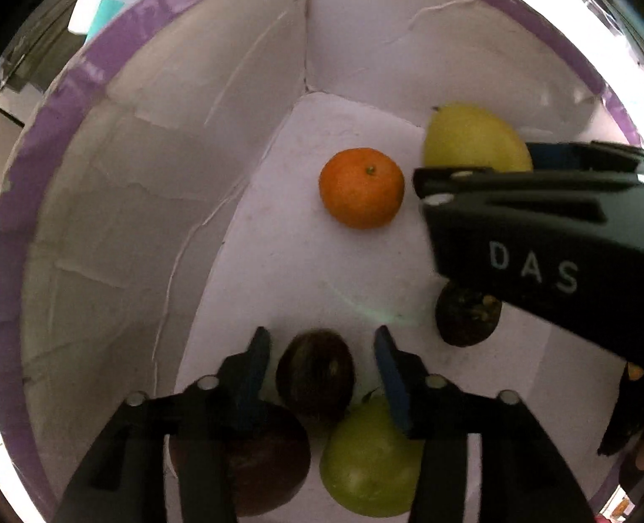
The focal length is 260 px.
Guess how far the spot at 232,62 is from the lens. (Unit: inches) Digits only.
2.8
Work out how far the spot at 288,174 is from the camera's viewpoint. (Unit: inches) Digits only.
5.6
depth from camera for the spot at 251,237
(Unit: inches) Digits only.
5.4
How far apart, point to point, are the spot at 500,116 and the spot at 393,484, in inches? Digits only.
7.8
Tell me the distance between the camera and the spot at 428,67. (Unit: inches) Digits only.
4.0
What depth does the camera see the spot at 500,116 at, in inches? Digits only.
4.3
